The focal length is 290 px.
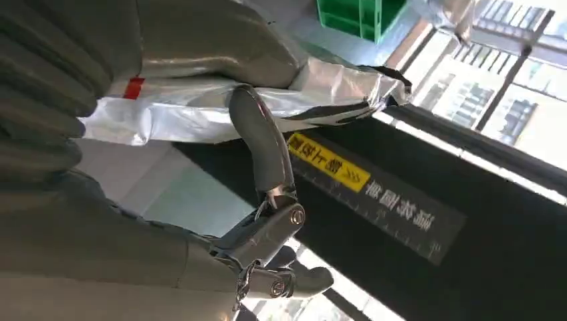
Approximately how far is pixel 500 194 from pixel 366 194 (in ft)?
0.35

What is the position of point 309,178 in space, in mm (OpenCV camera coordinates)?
(25, 16, 290)

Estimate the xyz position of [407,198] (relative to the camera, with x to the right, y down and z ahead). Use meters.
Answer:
(0.109, 0.032, 0.257)

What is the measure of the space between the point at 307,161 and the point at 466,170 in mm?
144

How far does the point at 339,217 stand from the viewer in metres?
0.27

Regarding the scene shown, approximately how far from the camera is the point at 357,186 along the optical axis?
273mm

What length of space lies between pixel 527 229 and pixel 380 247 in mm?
113

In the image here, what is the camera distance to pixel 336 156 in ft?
0.96

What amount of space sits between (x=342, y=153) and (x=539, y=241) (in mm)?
169

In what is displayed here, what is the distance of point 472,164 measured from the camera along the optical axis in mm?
253

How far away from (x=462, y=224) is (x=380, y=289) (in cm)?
8.6

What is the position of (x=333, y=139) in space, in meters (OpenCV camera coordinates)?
(0.051, -0.024, 0.301)

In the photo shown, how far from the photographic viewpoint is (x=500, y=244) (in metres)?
0.22

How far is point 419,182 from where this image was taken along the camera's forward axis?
0.851 feet

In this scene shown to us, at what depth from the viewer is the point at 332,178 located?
28.3cm

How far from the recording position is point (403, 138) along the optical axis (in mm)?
280

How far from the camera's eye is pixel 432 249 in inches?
9.24

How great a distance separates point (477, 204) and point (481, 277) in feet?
0.19
